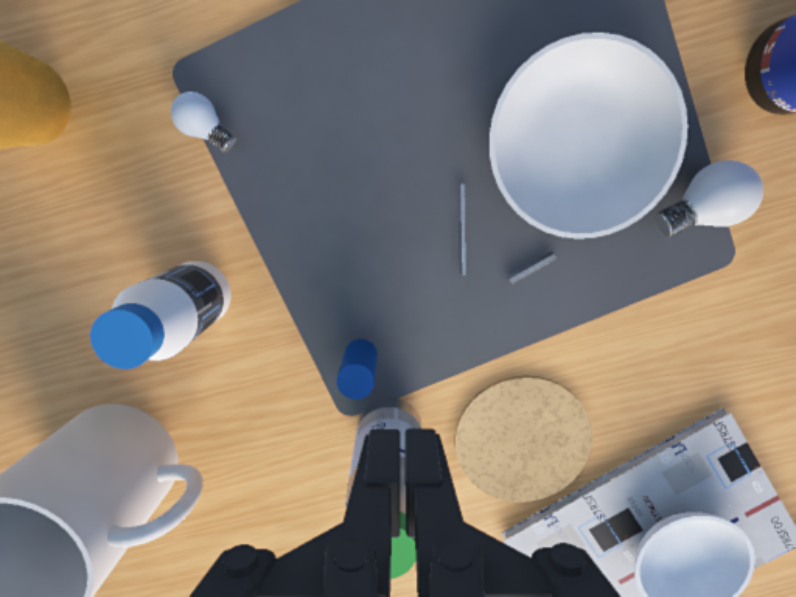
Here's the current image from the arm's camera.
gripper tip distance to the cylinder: 20.5 cm
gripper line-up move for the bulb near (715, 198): 17.9 cm to the right and 2.7 cm up
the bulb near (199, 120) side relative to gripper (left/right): left
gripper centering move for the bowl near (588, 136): 11.4 cm to the right and 6.1 cm up
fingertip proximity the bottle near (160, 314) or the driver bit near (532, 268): the bottle
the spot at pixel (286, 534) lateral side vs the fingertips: left
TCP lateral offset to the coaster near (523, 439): 8.6 cm to the right
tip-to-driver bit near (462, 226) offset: 3.9 cm to the right, 0.7 cm up and 24.1 cm forward
